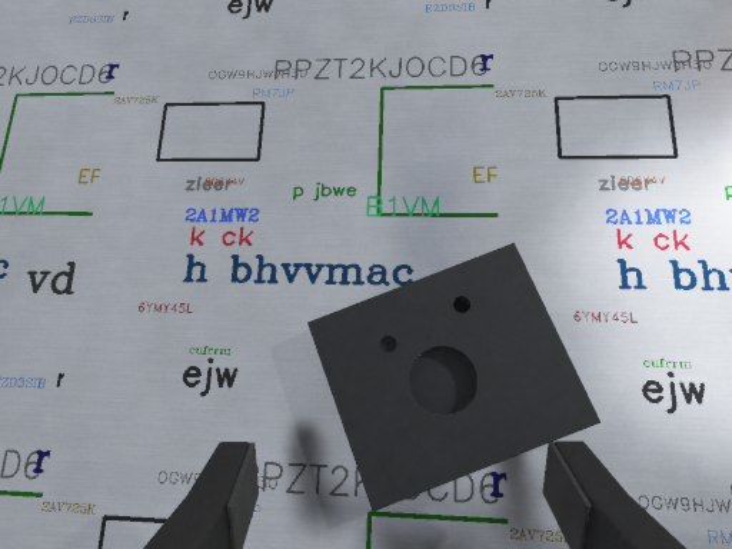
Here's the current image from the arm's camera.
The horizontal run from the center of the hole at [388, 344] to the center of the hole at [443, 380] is 2 cm.
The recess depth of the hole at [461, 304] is 1 cm.
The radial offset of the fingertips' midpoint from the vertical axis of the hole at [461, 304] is 6 cm.
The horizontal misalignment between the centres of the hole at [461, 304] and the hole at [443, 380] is 3 cm.
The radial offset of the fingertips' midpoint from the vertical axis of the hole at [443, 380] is 3 cm.
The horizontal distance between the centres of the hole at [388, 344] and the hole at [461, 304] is 3 cm.
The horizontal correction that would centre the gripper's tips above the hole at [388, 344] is 4 cm.
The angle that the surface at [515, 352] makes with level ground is 0°.
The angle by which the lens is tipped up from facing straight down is 15°.
